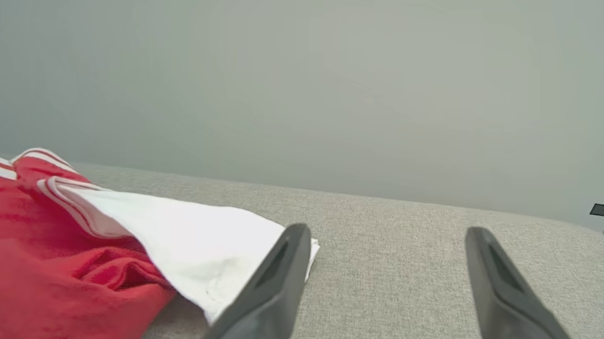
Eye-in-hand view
[INFO] estimated depth of the spot at pixel x=144, y=54 (cm): 55.4
[INFO] farther from lens, the spot at pixel x=118, y=337 or the plain pale wall at pixel x=342, y=36: plain pale wall at pixel x=342, y=36
[INFO] range the spot at pixel x=144, y=54 to the plain pale wall at pixel x=342, y=36 (cm): 25.8
[INFO] the spot at pixel x=309, y=211 depth (cm): 34.3
[INFO] closer: the spot at pixel x=37, y=37 or the spot at pixel x=336, y=13: spot at pixel x=336, y=13
[INFO] point-to-point distance the spot at pixel x=118, y=337–the spot at pixel x=505, y=160 (cm): 48.7
[INFO] camera depth of the spot at pixel x=517, y=172 (cm): 50.5
[INFO] the spot at pixel x=505, y=160 distance from lens (cm): 50.1
